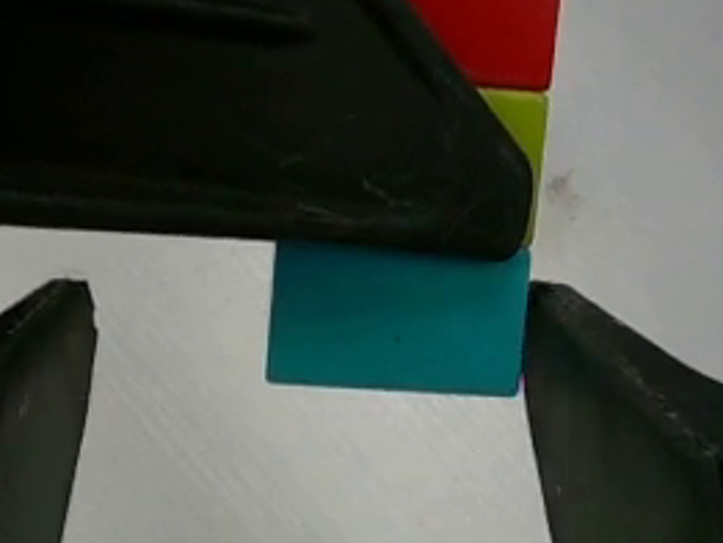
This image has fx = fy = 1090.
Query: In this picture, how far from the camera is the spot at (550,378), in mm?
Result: 133mm
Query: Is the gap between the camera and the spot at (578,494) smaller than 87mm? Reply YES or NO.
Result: NO
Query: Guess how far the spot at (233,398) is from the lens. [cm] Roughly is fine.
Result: 40cm
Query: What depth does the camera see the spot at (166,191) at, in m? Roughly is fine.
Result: 0.12m
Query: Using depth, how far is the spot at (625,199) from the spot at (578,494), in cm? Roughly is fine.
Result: 31cm
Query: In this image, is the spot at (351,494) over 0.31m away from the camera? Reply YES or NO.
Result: YES
